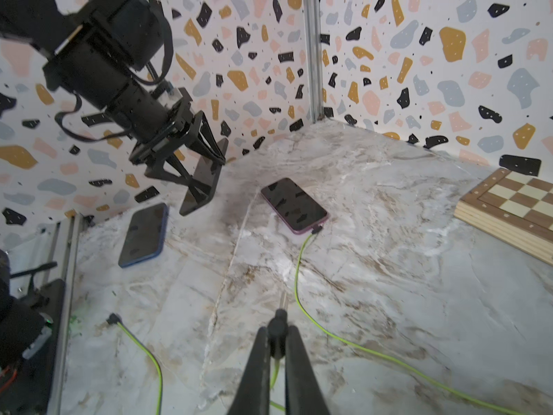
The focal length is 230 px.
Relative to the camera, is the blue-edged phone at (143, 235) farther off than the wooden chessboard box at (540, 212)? yes
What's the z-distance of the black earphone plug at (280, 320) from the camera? The depth is 9.8 centimetres.
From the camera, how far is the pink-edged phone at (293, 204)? Roughly 43.5 centimetres.
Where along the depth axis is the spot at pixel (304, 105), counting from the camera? That's 77.0 centimetres.
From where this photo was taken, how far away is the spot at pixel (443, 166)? I'd say 45.9 centimetres.
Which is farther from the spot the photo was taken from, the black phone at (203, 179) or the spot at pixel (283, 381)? The black phone at (203, 179) is more distant.
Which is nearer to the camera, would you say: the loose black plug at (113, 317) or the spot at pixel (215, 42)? That's the loose black plug at (113, 317).
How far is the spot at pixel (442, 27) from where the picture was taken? Its depth is about 43.1 centimetres.
